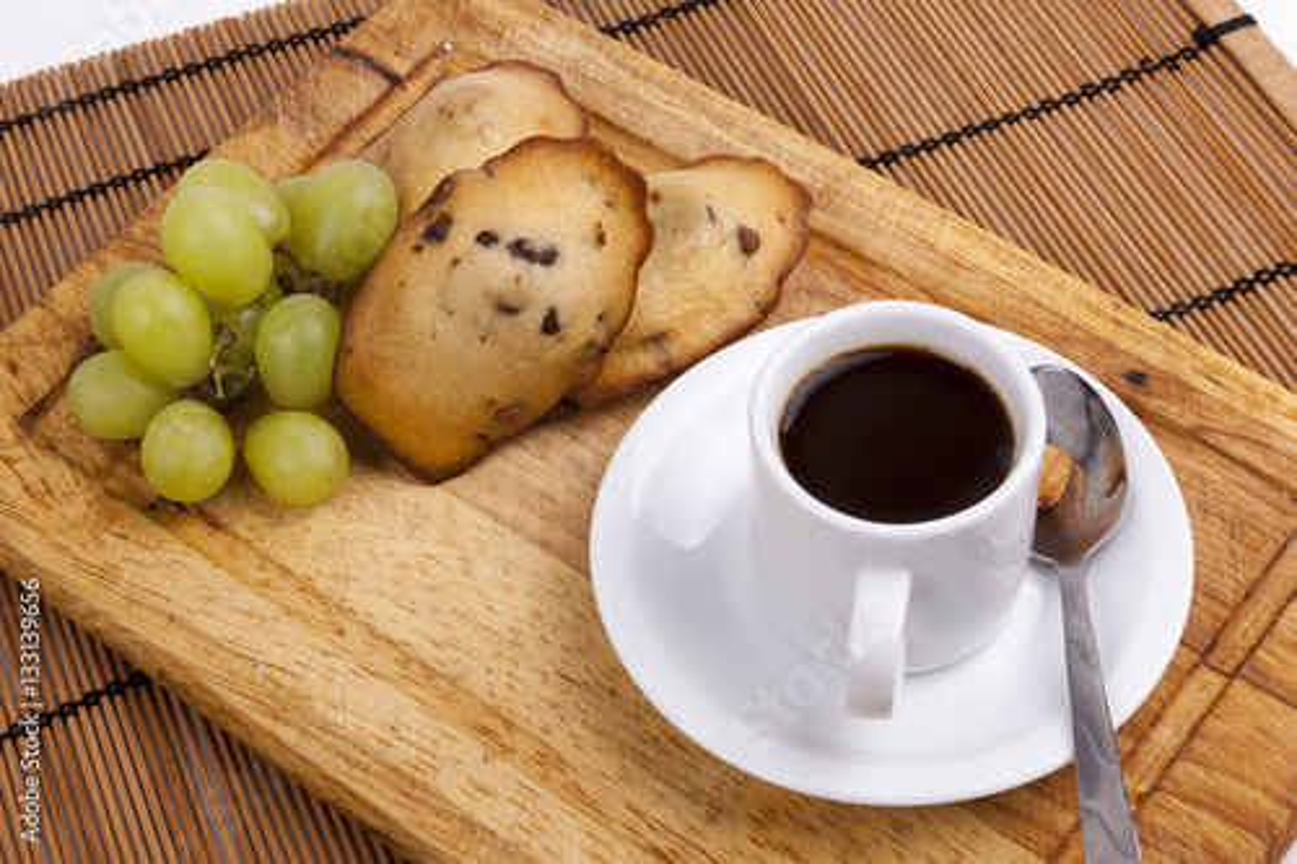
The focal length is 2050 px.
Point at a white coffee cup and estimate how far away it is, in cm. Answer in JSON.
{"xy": [880, 561], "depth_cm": 37.2}
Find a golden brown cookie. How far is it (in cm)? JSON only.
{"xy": [494, 302], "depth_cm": 43.3}
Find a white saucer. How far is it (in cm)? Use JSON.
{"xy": [800, 694], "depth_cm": 40.2}
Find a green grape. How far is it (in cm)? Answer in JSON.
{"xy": [216, 245], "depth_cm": 42.9}
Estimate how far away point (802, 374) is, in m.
0.394
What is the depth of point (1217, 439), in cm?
44.9
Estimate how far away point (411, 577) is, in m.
0.440
